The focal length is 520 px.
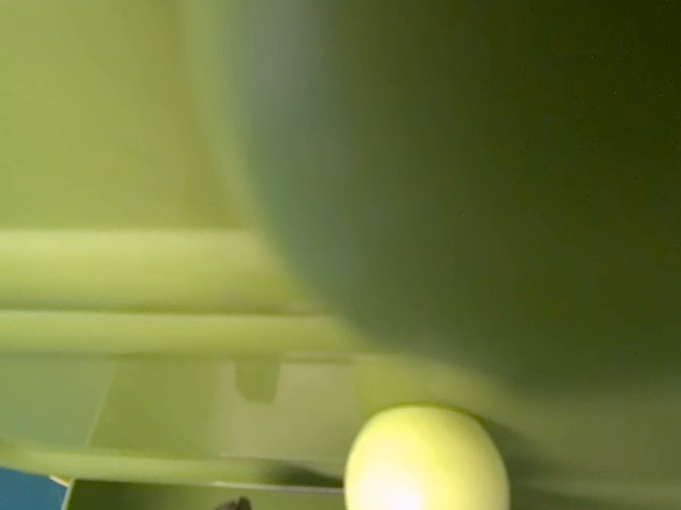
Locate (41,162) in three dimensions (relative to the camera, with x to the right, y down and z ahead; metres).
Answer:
(-0.026, -0.007, 0.044)

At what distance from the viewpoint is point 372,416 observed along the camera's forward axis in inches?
3.16

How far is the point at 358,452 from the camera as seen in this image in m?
0.076

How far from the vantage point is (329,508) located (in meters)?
0.175

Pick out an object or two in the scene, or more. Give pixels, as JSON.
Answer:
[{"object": "pale knob", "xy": [425, 494]}]

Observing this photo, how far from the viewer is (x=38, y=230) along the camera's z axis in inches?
1.91

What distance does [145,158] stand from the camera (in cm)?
4.4

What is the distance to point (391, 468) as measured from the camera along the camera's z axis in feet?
0.232

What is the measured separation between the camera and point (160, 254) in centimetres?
5.0

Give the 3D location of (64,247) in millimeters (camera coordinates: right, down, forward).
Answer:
(-27, -1, 49)

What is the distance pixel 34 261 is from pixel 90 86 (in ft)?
0.060

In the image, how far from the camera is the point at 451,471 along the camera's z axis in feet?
0.229
